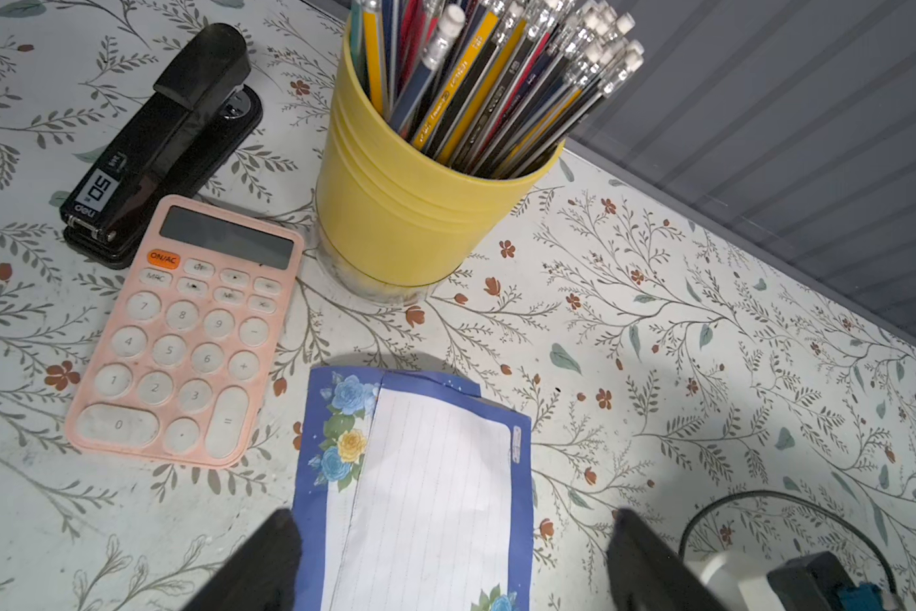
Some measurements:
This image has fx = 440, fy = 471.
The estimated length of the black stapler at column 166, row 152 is 14.7 centimetres.
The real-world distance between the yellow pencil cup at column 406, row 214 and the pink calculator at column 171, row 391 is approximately 15.7 centimetres.
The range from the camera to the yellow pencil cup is 20.6 centimetres.
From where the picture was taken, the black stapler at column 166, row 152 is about 25.4 centimetres away.
